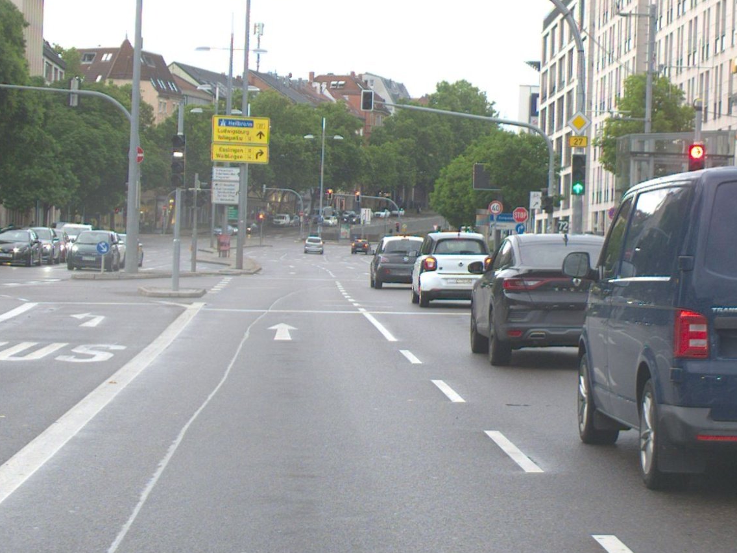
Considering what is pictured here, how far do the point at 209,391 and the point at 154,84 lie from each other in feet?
166

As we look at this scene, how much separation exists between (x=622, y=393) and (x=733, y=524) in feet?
11.1

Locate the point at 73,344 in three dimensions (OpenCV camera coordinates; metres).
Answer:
(-4.08, 0.94, 30.67)

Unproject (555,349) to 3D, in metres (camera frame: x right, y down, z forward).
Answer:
(2.16, 0.84, 25.81)

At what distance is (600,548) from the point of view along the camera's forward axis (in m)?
11.3

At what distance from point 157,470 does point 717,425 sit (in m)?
3.87

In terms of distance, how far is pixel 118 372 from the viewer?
2507cm

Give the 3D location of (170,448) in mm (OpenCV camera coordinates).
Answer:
(-1445, 1252, 16206)

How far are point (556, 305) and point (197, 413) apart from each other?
268 inches

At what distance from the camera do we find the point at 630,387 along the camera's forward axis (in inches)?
591

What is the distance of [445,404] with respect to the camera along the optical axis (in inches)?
821

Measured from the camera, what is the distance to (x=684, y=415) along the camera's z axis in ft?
41.8

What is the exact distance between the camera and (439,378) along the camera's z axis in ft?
81.7

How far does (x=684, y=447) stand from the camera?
42.2ft

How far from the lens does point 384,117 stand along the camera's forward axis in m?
76.9

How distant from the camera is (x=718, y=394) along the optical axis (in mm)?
12667
